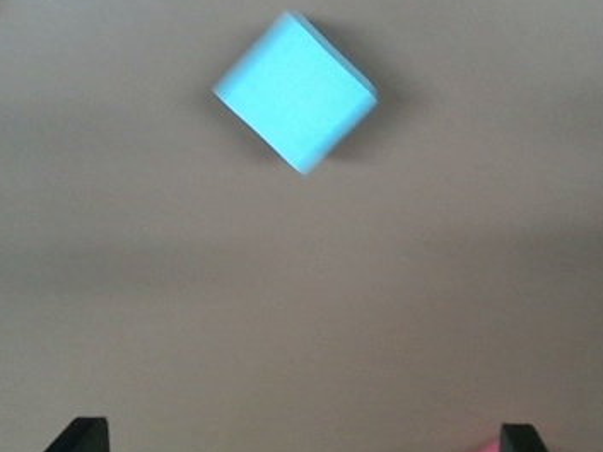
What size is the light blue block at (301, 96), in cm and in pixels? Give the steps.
Real span: about 6.7 cm
Edges: (251, 48), (343, 137)
Span in the image = sqrt((343 - 251)^2 + (137 - 48)^2) = 128 px
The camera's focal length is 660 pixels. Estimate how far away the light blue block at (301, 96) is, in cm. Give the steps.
Distance = focal length * real span / span in the image = 660 * 6.7 / 128 = 34.5 cm
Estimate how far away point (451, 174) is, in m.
0.419
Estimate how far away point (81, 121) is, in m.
0.420
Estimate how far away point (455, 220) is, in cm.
42.8
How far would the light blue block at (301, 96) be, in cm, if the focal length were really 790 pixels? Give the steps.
Distance = focal length * real span / span in the image = 790 * 6.7 / 128 = 41.4 cm
